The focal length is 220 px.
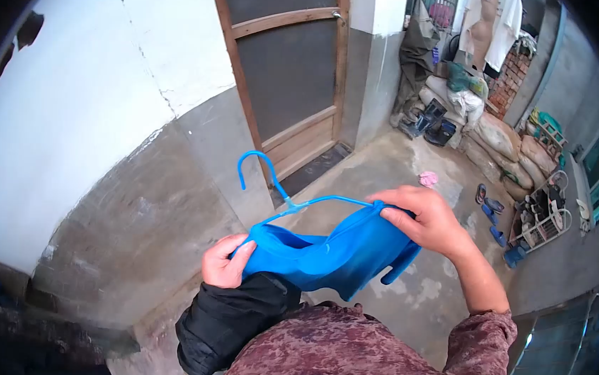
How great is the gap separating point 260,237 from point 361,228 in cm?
14.5

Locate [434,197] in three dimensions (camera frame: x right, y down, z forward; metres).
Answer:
(0.174, 0.009, 0.241)

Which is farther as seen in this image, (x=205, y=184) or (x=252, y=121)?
(x=252, y=121)

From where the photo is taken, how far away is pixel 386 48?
1.139 metres

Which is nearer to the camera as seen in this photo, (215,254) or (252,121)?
(215,254)

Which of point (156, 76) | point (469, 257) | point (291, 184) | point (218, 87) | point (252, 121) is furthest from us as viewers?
point (291, 184)

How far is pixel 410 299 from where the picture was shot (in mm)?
1213

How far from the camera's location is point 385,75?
134.6 cm

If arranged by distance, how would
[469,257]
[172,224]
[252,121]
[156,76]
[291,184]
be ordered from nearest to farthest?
[469,257]
[156,76]
[172,224]
[252,121]
[291,184]

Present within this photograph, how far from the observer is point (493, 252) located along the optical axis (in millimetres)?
1200

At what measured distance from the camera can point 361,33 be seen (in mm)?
1022

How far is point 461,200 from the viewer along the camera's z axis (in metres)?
1.578

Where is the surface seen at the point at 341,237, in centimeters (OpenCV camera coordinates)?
(6.1, 7.1, 30.6)

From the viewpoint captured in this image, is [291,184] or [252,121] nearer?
[252,121]

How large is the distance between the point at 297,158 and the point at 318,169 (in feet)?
0.811

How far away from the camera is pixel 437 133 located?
1842 millimetres

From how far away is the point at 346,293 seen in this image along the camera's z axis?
732 millimetres

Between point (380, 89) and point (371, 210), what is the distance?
1.470m

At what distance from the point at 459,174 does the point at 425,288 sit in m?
1.164

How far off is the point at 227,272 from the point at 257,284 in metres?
0.074

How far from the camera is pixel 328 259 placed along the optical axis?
34.2 centimetres

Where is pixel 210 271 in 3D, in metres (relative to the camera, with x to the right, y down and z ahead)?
(-0.131, 0.121, 0.283)

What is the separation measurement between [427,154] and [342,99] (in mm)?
1032
